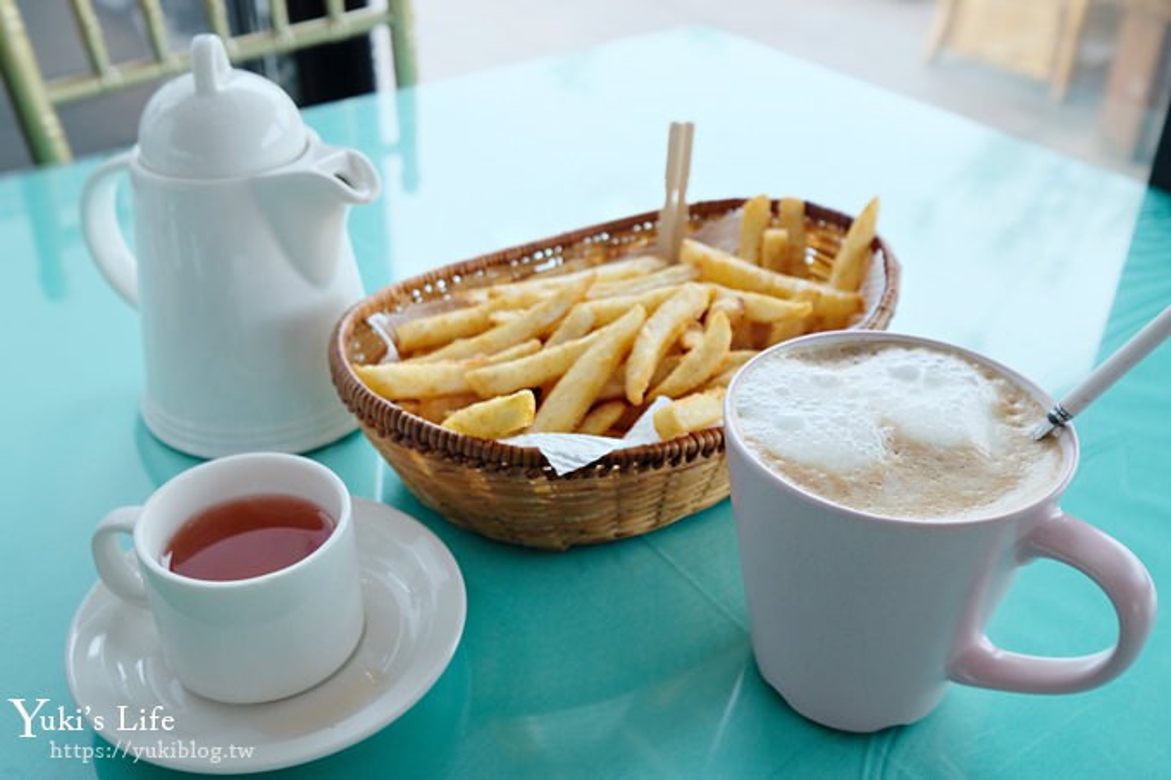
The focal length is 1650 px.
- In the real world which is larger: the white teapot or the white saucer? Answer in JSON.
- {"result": "white teapot"}
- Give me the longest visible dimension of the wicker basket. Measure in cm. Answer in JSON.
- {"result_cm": 19.6}
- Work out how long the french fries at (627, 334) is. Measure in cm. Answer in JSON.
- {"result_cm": 20.4}
